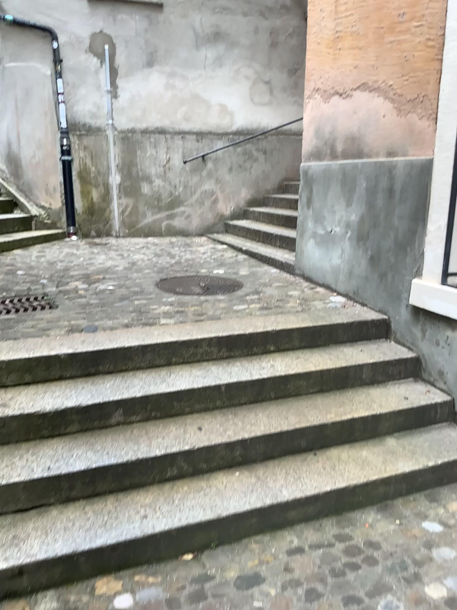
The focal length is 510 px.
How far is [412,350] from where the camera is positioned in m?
3.19

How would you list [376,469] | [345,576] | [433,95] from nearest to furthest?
[345,576] < [376,469] < [433,95]

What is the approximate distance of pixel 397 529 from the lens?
2.30m

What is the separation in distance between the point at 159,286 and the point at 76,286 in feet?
2.26

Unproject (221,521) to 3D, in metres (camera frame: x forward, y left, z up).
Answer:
(2.13, 0.03, -0.94)

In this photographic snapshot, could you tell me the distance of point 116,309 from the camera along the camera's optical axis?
352cm

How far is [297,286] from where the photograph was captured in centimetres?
430

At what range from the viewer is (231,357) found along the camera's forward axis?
117 inches

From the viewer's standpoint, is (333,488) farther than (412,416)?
No

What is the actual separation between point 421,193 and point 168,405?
1.87 meters

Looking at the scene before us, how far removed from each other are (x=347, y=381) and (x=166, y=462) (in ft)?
4.02

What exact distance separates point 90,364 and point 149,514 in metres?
0.93

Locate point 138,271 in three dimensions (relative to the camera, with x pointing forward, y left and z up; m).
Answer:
(4.72, 0.83, 0.25)

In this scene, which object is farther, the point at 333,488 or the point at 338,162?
the point at 338,162

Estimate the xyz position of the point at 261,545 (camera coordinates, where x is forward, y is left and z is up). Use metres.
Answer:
(2.17, -0.15, -1.05)

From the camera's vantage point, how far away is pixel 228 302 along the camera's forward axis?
372 centimetres

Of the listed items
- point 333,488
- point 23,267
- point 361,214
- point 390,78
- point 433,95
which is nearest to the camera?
point 333,488

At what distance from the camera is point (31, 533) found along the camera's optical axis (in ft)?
6.62

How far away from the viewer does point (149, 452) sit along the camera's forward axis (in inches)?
91.5

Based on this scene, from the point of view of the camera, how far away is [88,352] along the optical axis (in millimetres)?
2760

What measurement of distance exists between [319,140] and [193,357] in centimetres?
211

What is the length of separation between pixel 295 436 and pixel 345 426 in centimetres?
30

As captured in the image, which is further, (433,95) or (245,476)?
(433,95)
